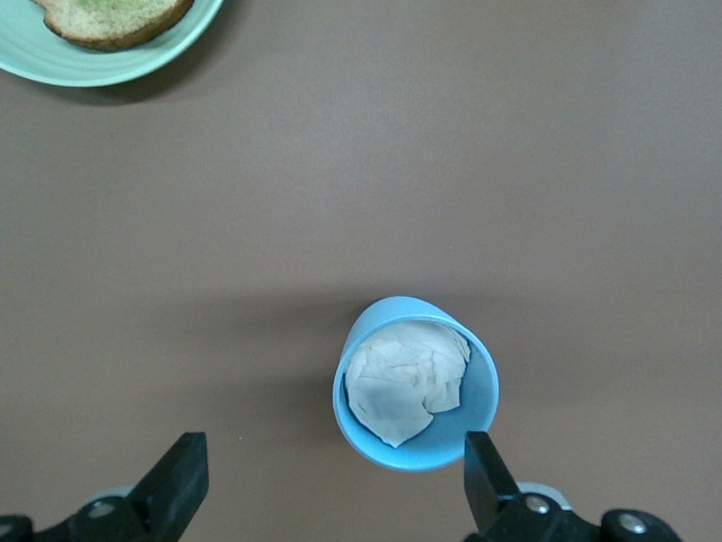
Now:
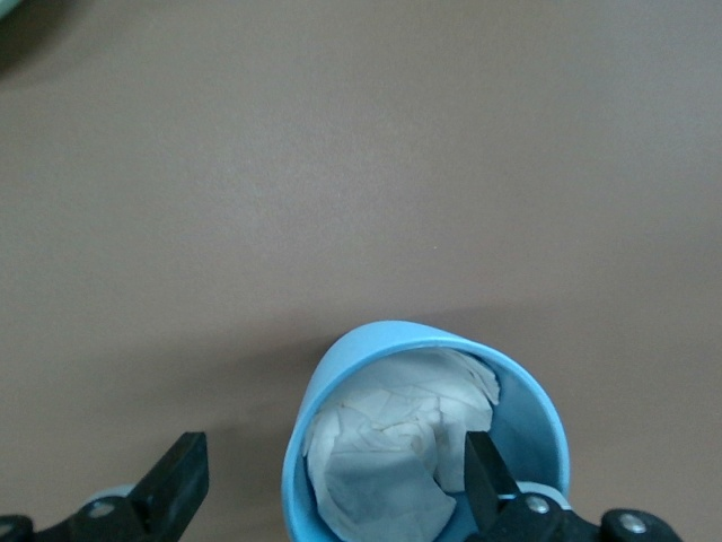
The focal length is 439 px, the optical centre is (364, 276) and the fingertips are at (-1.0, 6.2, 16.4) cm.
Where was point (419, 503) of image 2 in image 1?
[410, 414]
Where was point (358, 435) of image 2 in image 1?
[377, 368]
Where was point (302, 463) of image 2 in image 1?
[342, 377]
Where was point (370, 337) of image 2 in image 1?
[393, 307]
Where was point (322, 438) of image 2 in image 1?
[355, 365]
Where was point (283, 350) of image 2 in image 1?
[329, 305]
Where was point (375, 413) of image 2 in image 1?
[390, 356]
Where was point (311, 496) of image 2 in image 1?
[346, 398]
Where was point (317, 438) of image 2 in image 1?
[352, 364]
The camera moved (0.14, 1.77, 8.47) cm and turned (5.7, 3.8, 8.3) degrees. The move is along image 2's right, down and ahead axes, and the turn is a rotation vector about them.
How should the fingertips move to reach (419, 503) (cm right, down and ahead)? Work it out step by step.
In image 1: (410, 414)
Lens distortion: small
Without the rotation = (410, 414) rotated by (-5.7, -3.8, -8.3) degrees = (405, 456)
Disparity in y = 456 - 503 = -47 px
Pixels from centre = 456 - 276 = 180 px
Depth = (focal length * move down - pixels from centre * move ahead) / disparity = (439 * 1.77 - 180 * 8.47) / (-47) = (777.03 - 1524.6) / (-47) = -747.57 / (-47) = 15.9 cm
Right of the camera = (x - centre x) * depth / focal length = (419 - 364) * 15.9 / 439 = 2.0 cm
Down from the camera = (y - centre y) * depth / focal length = (503 - 276) * 15.9 / 439 = 8.2 cm
From the fingertips = (right, down, depth) - fingertips = (2.0, 8.2, 15.9) - (-1.0, 6.2, 16.4) = (3.0, 2.0, -0.5) cm
Between the fingers? no
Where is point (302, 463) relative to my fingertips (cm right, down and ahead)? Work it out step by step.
In image 1: (342, 377)
Lens distortion: small
Without the rotation = (342, 377) rotated by (-5.7, -3.8, -8.3) degrees = (330, 429)
Disparity in y = 429 - 463 = -34 px
Pixels from centre = 429 - 276 = 153 px
Depth = (focal length * move down - pixels from centre * move ahead) / disparity = (439 * 1.77 - 153 * 8.47) / (-34) = (777.03 - 1295.91) / (-34) = -518.88 / (-34) = 15.3 cm
Right of the camera = (x - centre x) * depth / focal length = (302 - 364) * 15.3 / 439 = -2.2 cm
Down from the camera = (y - centre y) * depth / focal length = (463 - 276) * 15.3 / 439 = 6.5 cm
From the fingertips = (right, down, depth) - fingertips = (-2.2, 6.5, 15.3) - (-1.0, 6.2, 16.4) = (-1.2, 0.3, -1.1) cm
Between the fingers? yes
